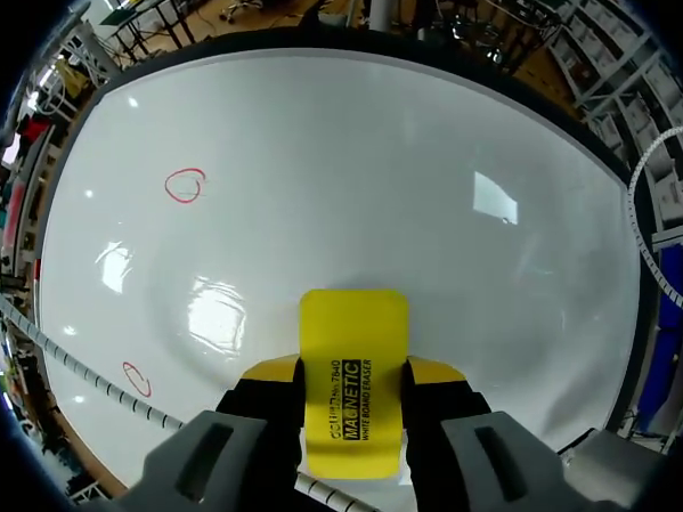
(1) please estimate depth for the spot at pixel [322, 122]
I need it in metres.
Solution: ~0.146 m.
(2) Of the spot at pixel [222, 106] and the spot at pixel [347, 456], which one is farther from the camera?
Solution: The spot at pixel [222, 106].
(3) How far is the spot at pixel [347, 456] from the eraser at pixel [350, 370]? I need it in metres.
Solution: ~0.046 m.
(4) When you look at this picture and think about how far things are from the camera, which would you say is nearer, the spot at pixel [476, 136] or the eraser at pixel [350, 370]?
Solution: The eraser at pixel [350, 370].
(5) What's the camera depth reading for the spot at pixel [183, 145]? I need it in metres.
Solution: ~0.150 m.
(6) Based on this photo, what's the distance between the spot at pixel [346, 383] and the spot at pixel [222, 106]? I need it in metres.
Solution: ~0.213 m.
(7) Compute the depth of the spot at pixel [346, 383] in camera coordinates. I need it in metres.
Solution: ~0.091 m.
